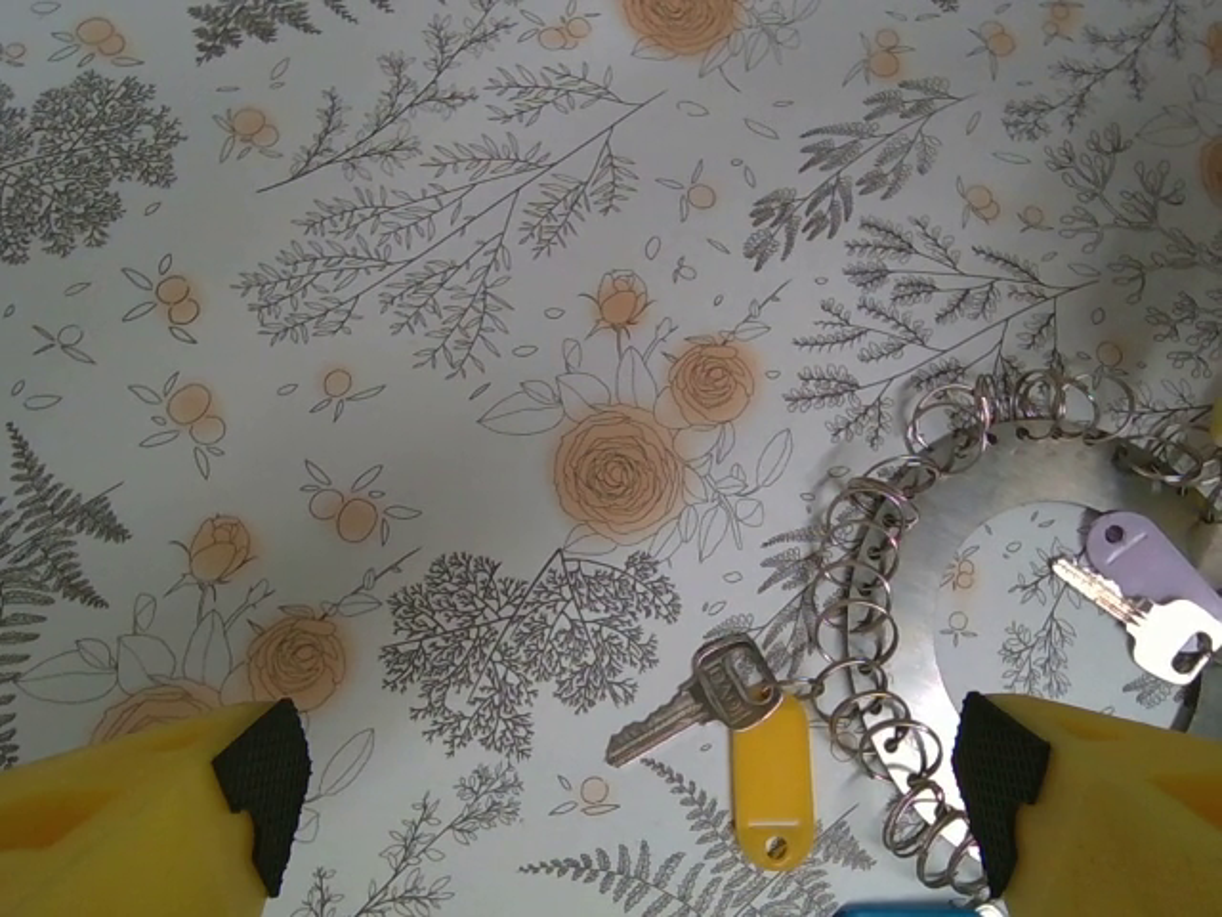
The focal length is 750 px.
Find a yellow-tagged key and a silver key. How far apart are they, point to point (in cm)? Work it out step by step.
Yellow-tagged key: at (770, 753), depth ~ 21.0 cm
Silver key: at (715, 692), depth ~ 21.3 cm
Gap in the image plane ~ 2.3 cm
Depth gap = 21.3 - 21.0 = 0.3 cm
Total distance = sqrt(gap in the image plane**2 + depth gap**2) = sqrt(2.3**2 + 0.3**2) = 2.3 cm
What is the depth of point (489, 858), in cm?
20.1
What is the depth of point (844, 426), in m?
0.236
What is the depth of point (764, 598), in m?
0.222
